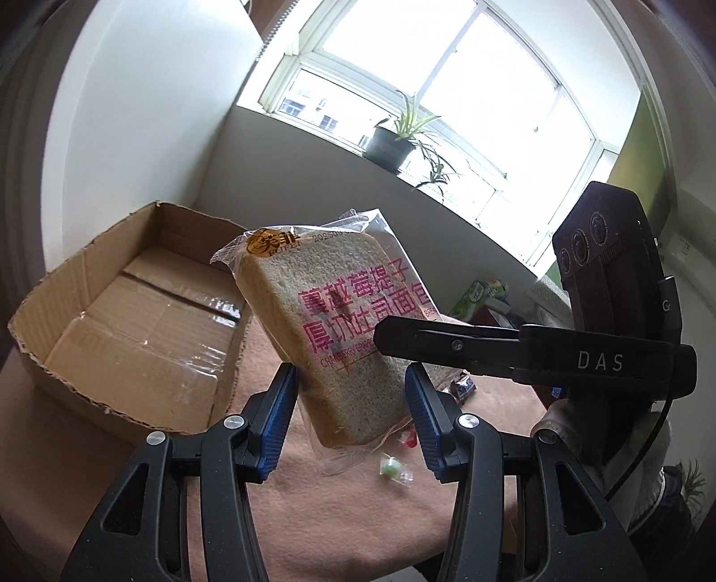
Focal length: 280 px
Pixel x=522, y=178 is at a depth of one thousand five hundred ninety-five millimetres.
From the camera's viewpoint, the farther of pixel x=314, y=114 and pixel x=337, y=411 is pixel x=314, y=114.
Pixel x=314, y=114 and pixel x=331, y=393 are one thousand five hundred two millimetres apart.
